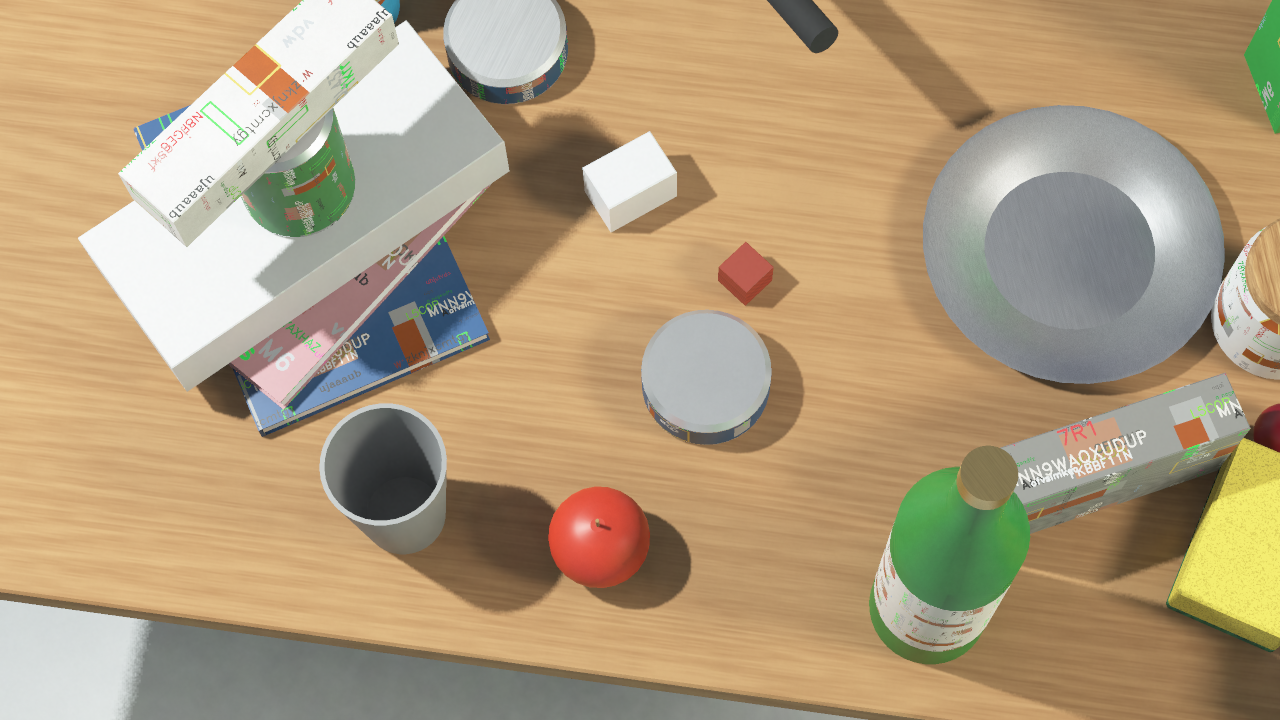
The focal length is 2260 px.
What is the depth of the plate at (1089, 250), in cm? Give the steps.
True size ≈ 20.0 cm
Edges: (931, 192), (1215, 296)
Size in the image = √((1215 − 931)² + (296 − 192)²) = 302 px
Distance = focal length × true size / size in the image = 2260 × 20.0 / 302 = 149.7 cm
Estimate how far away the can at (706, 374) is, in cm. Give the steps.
True size ≈ 8.9 cm
Edges: (706, 310), (706, 444)
Size in the image = 444 − 310 = 134 px
Distance = focal length × true size / size in the image = 2260 × 8.9 / 134 = 150.1 cm
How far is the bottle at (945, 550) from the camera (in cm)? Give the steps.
True size ≈ 7.3 cm
Edges: (891, 531), (1014, 575)
Size in the image = √((1014 − 891)² + (575 − 531)²) = 131 px
Distance = focal length × true size / size in the image = 2260 × 7.3 / 131 = 125.9 cm
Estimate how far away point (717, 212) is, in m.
1.547
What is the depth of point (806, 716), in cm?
215.9
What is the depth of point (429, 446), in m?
1.410
